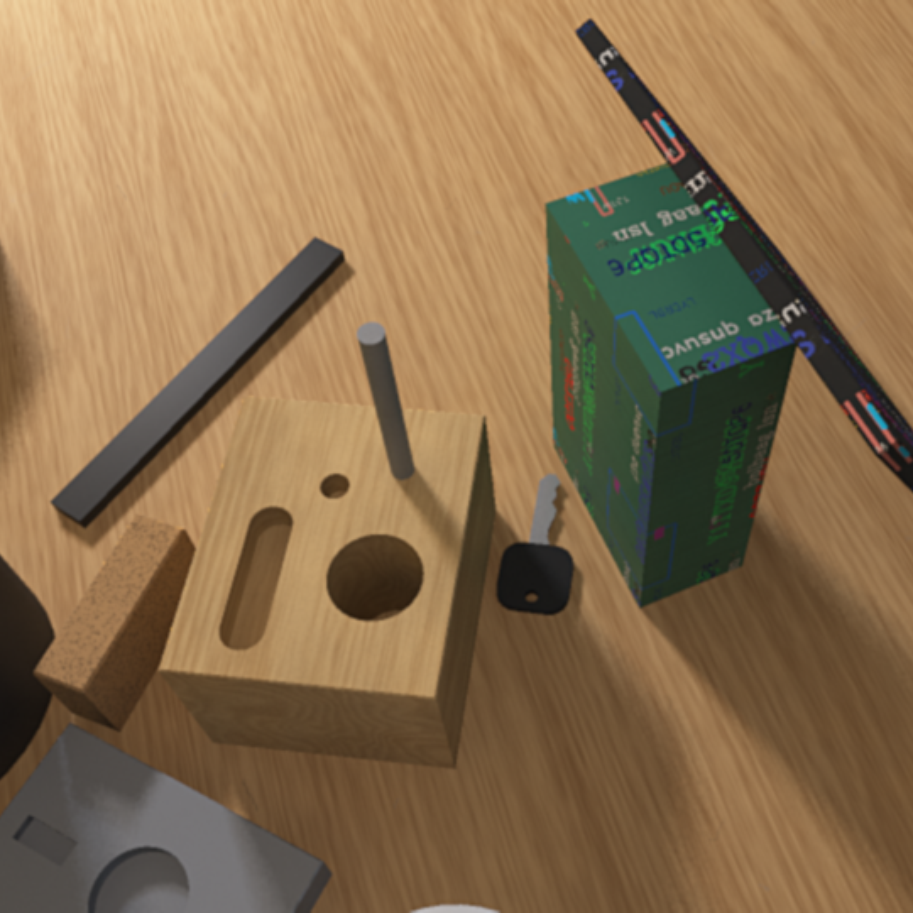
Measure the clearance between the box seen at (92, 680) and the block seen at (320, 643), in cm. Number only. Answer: 1.5
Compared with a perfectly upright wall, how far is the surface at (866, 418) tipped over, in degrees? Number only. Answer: 58
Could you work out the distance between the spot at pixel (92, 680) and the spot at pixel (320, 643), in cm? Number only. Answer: 7.2
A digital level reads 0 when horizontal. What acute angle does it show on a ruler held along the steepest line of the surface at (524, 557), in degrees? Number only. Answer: 0
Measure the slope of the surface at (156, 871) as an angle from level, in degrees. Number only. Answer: 0
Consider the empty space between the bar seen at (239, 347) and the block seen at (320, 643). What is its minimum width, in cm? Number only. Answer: 4.6
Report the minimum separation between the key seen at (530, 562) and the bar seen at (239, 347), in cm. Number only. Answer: 11.8
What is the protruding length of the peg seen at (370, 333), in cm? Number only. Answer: 6.1
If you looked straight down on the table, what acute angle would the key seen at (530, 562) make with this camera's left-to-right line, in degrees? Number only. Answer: 79
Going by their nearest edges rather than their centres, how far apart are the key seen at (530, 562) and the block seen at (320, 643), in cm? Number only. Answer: 0.4
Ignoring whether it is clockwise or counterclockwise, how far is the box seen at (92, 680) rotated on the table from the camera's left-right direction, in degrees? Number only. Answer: 67
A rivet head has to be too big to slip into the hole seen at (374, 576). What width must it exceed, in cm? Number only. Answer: 2.6
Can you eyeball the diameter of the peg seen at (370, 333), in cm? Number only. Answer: 0.7
